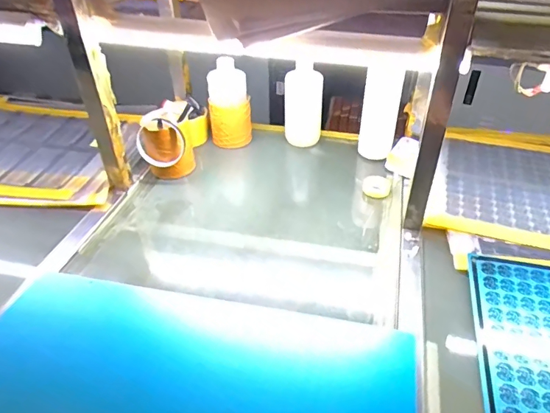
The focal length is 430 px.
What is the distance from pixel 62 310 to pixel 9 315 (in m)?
0.055

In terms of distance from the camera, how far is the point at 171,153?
2.469ft

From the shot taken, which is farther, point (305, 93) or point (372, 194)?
point (305, 93)

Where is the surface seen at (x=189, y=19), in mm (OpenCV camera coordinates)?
(-176, -385, 901)

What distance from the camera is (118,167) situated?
720 millimetres

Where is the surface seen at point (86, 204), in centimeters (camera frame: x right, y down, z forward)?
(-29.7, -0.3, 69.6)

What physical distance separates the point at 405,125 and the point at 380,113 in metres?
0.101

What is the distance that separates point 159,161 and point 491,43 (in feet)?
1.788

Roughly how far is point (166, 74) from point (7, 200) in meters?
0.390

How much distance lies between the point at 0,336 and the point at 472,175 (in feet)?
2.485

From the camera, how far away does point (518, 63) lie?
0.507 m

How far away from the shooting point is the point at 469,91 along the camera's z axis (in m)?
1.618

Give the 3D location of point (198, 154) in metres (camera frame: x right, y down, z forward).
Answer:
(-0.152, -0.104, 0.871)

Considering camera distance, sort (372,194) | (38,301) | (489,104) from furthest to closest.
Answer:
(489,104) → (372,194) → (38,301)

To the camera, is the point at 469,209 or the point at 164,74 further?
the point at 164,74

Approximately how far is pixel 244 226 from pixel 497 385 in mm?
408

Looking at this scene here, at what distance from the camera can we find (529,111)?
1.559 m

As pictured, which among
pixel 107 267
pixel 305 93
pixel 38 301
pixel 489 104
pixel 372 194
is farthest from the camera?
pixel 489 104

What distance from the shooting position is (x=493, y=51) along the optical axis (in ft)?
1.634

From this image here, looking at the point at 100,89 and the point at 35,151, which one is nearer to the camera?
the point at 100,89

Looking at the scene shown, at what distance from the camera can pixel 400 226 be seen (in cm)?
68.0

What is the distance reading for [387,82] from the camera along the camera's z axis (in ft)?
2.552

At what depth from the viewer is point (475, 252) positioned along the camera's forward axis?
62.5cm
